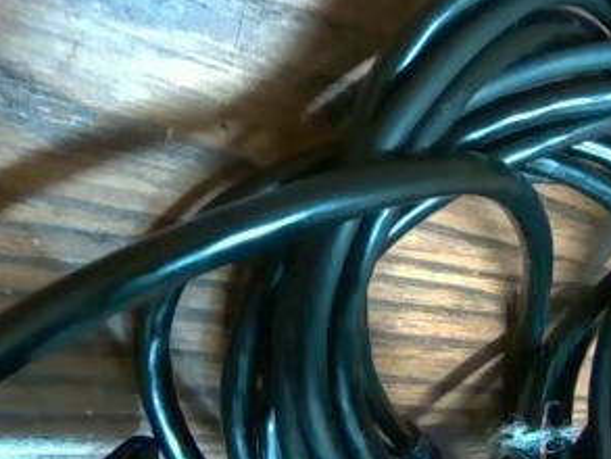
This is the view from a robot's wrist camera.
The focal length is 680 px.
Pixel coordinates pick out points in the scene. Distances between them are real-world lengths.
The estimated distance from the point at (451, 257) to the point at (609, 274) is 4.3cm.
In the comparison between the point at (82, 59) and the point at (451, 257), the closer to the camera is the point at (82, 59).
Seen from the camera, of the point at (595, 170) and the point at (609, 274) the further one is the point at (609, 274).
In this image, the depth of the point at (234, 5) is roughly 8.2cm.
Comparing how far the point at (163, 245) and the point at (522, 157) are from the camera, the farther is the point at (522, 157).
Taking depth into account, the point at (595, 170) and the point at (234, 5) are 6.0cm apart.
